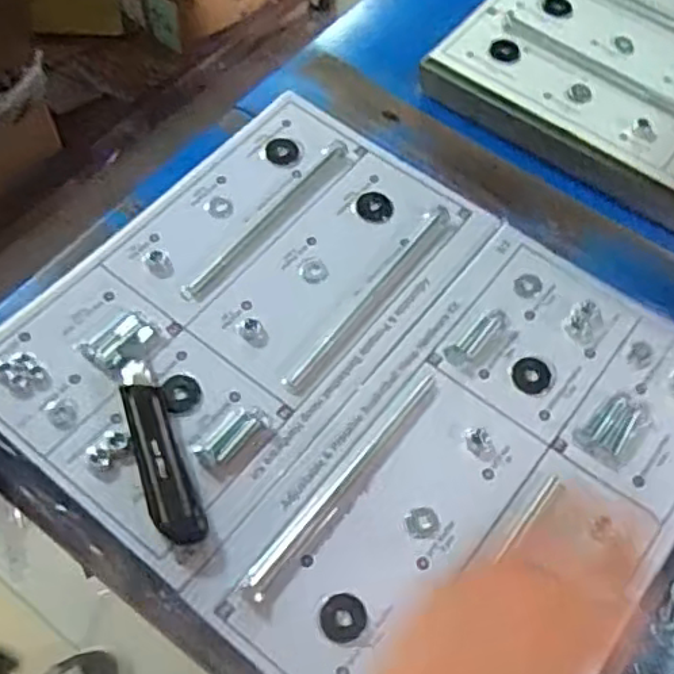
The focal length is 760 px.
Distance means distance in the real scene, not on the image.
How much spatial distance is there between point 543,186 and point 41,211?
152.4 centimetres

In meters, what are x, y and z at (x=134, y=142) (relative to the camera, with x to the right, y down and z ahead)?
(-0.531, -0.509, 1.994)

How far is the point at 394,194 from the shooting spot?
680mm

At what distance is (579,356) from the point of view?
1.983 feet

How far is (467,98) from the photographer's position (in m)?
0.775

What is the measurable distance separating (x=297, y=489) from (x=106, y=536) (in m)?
0.137

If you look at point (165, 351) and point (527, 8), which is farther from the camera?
point (527, 8)

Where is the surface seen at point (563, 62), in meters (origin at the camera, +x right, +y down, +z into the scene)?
(0.233, -0.282, 0.781)

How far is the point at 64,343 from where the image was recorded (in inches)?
23.20

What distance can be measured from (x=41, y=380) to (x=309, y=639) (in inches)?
10.85

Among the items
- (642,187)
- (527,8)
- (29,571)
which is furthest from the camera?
(29,571)

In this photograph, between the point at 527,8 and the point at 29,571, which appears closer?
the point at 527,8

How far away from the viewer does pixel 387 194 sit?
681mm

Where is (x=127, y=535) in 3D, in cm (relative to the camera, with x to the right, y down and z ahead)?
(-14.6, 13.8, 52.5)

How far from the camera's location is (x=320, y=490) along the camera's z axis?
1.781 feet

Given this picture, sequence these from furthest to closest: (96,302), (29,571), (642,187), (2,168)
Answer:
1. (2,168)
2. (29,571)
3. (642,187)
4. (96,302)

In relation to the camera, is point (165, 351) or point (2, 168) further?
point (2, 168)

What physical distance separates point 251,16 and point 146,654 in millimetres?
1617

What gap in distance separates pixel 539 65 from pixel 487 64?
53mm

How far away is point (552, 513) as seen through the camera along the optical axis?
1.755 feet

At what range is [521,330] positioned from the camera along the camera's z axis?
61.4 cm

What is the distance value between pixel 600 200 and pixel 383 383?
30.9 centimetres

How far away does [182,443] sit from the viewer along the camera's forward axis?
561 mm
